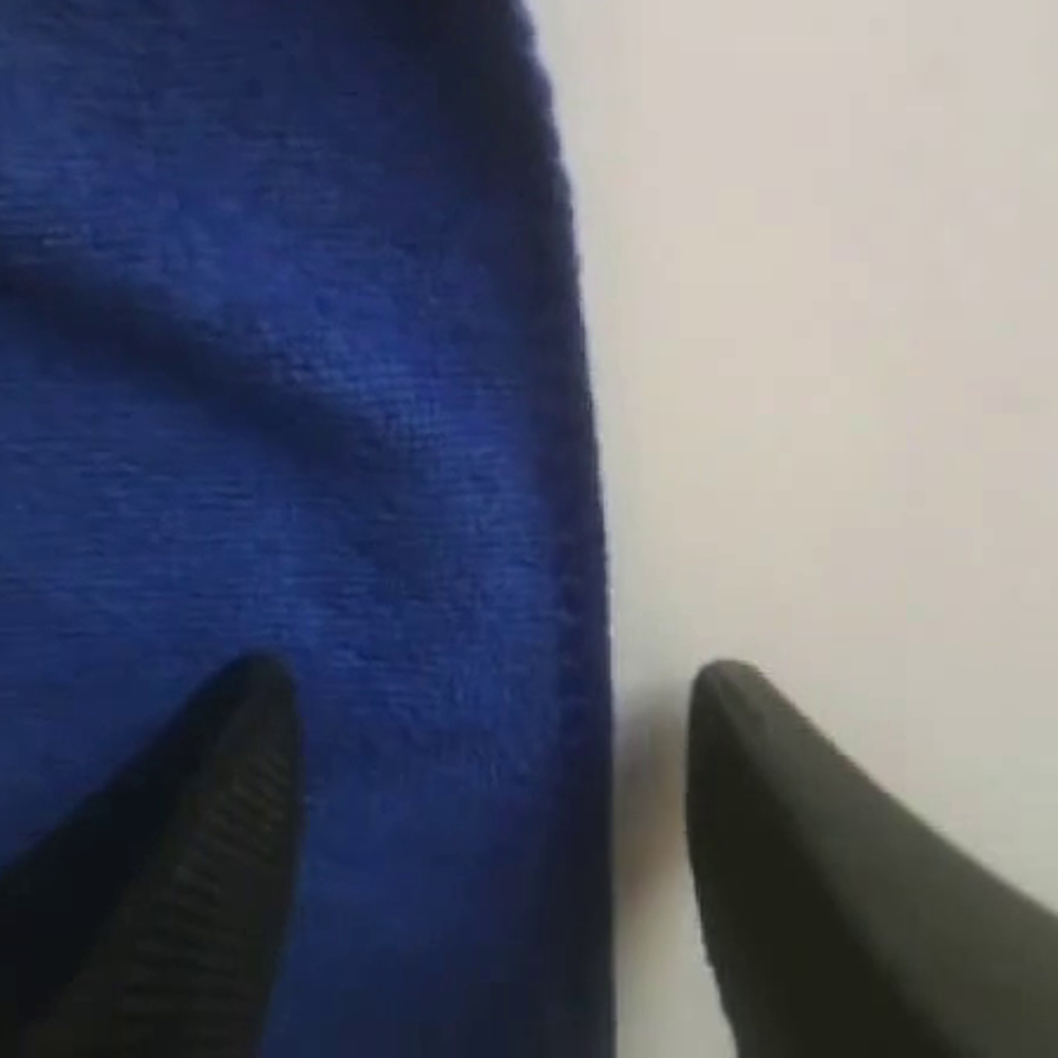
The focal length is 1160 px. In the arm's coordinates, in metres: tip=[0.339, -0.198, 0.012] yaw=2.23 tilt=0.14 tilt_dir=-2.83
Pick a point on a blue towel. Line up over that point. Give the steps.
Blue towel: at (155, 313)
Spot straight below the gripper: (499, 745)
Gap right in the image ≈ -0.034 m
Gap up in the image ≈ 0.046 m
Image right, in the arm's axes = (cos(yaw), sin(yaw)) = (cos(2.23), sin(2.23)) = (-0.612, 0.790)
Image up, in the arm's axes = (-sin(yaw), cos(yaw)) = (-0.790, -0.612)
Move = gap right * image right + gap up * image up = -0.034 * (-0.612, 0.790) + 0.046 * (-0.790, -0.612) = (-0.016, -0.055) m
Goal = tip + move = (0.339, -0.198) + (-0.016, -0.055) = (0.323, -0.253) m
Distance to move = sqrt((-0.016)^2 + (-0.055)^2) = 0.057 m
Lined up already (within 0.02 m)? 0.057 >= 0.02, so no
